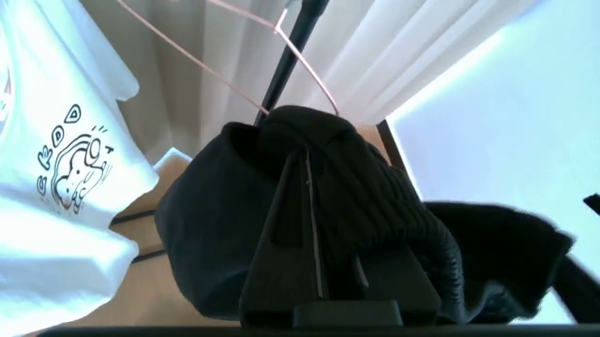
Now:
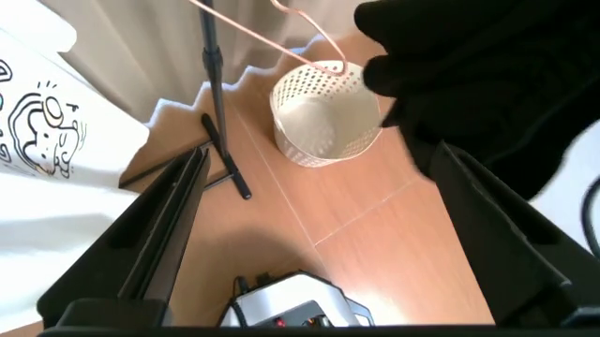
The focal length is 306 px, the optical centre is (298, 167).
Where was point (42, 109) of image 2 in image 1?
[86, 148]
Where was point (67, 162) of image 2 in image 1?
[82, 197]
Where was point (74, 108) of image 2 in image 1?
[110, 150]
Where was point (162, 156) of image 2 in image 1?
[156, 202]
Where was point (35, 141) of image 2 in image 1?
[67, 176]
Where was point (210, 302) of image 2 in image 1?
out of view
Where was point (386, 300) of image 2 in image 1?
out of view
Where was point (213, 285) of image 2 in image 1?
out of view
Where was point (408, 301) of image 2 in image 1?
out of view
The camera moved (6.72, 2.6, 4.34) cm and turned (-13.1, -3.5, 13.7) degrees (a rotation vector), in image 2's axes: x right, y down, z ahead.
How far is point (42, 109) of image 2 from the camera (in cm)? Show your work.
In image 1: (86, 148)
Lens distortion: small
With the camera's turn undone = (86, 148) rotated by (13.1, 3.5, -13.7) degrees = (102, 127)
Disparity in x = 102 - 42 = 60 px
Pixels from centre = 102 - 298 = -196 px
Depth = (focal length * move right - pixels from centre * move ahead) / disparity = (306 * 6.72 - (-196) * 4.34) / 60 = (2056.32 - (-850.64)) / 60 = 2906.96 / 60 = 48.4 cm
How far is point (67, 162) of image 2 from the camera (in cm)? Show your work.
In image 1: (82, 197)
Lens distortion: small
With the camera's turn undone = (82, 197) rotated by (13.1, 3.5, -13.7) degrees = (116, 173)
Disparity in x = 116 - 67 = 49 px
Pixels from centre = 116 - 298 = -182 px
Depth = (focal length * move right - pixels from centre * move ahead) / disparity = (306 * 6.72 - (-182) * 4.34) / 49 = (2056.32 - (-789.88)) / 49 = 2846.2 / 49 = 58.1 cm
